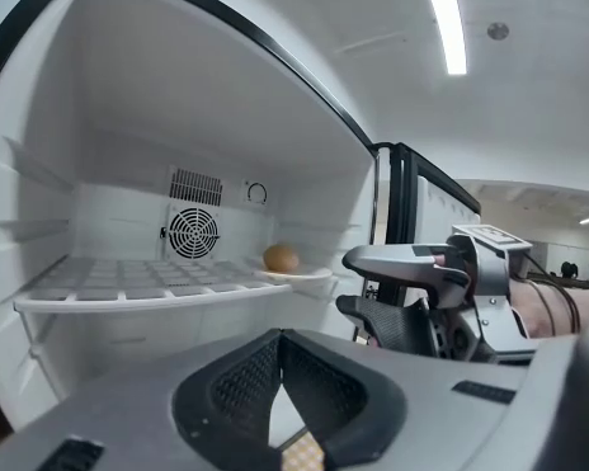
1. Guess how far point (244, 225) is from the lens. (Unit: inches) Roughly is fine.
14
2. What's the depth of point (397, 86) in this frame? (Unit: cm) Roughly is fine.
243
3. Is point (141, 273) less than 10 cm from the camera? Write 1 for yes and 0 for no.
0
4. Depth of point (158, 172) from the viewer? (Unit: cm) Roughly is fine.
23
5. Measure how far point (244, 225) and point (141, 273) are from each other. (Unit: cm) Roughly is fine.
21
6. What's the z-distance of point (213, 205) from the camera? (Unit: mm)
309
